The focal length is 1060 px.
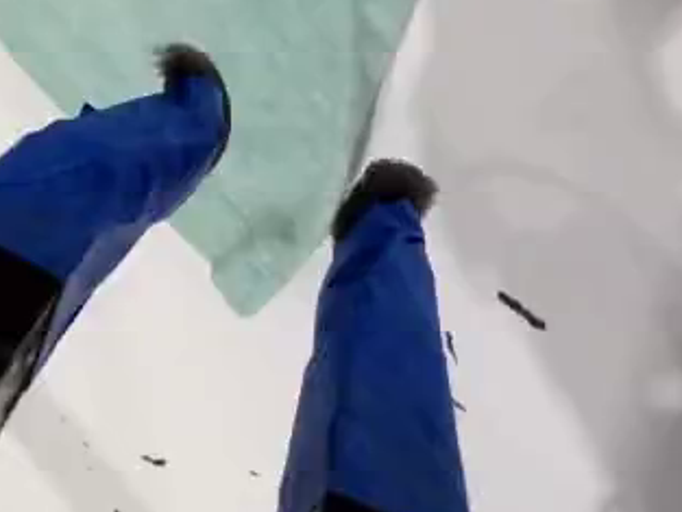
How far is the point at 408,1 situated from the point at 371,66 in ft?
0.068

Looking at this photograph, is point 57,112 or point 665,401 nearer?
point 665,401

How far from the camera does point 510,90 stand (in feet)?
0.885

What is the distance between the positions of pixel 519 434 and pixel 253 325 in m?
0.090

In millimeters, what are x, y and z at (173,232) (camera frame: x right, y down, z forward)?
(-54, -8, 340)

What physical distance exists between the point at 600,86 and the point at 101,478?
22.4 cm

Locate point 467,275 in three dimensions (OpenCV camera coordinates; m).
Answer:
(0.034, 0.005, 0.285)

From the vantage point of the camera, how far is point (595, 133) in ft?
0.851

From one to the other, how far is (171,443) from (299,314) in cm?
7.4

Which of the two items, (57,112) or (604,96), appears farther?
(57,112)

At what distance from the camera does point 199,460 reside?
1.149 feet

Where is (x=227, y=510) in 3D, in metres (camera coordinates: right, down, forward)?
(-0.037, 0.083, 0.347)

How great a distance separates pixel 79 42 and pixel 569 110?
0.168 metres

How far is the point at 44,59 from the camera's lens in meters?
0.357

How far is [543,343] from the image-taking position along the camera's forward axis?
27.6 centimetres

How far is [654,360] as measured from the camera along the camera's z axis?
26.1 centimetres

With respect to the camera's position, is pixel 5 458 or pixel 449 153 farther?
pixel 5 458

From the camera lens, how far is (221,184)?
0.325 metres

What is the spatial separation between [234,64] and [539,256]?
0.351 feet

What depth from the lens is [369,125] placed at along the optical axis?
0.964 feet

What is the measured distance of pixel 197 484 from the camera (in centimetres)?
35.2
